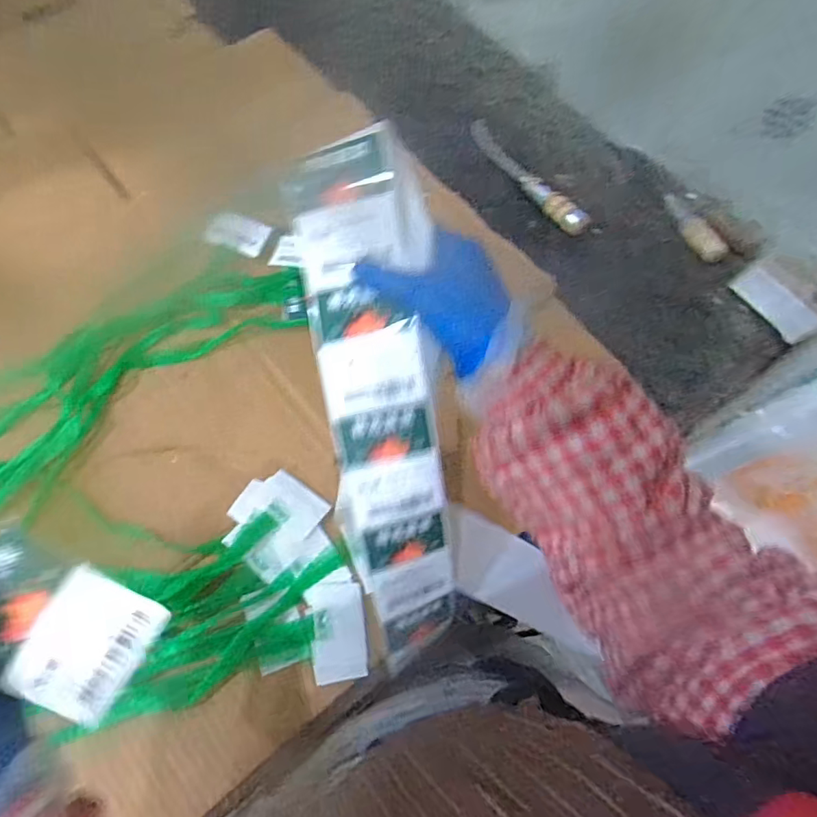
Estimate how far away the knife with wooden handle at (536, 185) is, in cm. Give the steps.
Endpoints: (470, 129), (585, 232)
True size ≈ 18.6 cm
Size in pixels = sqrt((585 - 470)^2 + (232 - 129)^2) = 154 px
Focal length ≈ 540 px
Depth = focal length * true size / size in pixels = 540 * 18.6 / 154 = 65.2 cm
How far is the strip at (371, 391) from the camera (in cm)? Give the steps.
Endpoints: (350, 134), (433, 638)
True size ≈ 34.3 cm
Size in pixels = sqrt((433 - 350)^2 + (638 - 134)^2) = 511 px
Depth = focal length * true size / size in pixels = 540 * 34.3 / 511 = 36.2 cm
